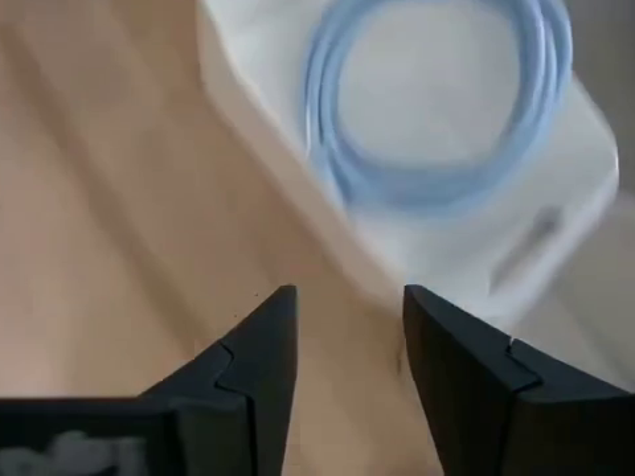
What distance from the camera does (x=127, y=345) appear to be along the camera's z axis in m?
0.20

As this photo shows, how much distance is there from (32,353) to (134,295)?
0.05 meters

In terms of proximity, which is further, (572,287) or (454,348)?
(572,287)

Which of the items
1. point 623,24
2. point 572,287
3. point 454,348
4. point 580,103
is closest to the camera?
point 454,348

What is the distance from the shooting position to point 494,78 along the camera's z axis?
24.1 cm

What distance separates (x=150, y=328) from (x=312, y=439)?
0.335 feet

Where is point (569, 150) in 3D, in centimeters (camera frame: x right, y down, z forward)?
(12.9, -4.5, 21.8)

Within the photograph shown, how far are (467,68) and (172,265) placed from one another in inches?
7.80

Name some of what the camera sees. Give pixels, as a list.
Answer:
- round light-blue cable coil [435,98]

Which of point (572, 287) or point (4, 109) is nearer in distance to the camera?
point (4, 109)

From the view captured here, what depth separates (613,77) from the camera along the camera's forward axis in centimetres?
165.8

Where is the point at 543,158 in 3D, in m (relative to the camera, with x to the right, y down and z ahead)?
(0.117, -0.041, 0.221)

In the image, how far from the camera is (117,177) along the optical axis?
0.701 ft

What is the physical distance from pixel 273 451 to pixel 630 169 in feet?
6.49

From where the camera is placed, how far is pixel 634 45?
1.73 meters

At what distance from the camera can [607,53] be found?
1.67m

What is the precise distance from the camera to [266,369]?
6.7 cm

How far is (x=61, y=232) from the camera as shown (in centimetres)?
20.1
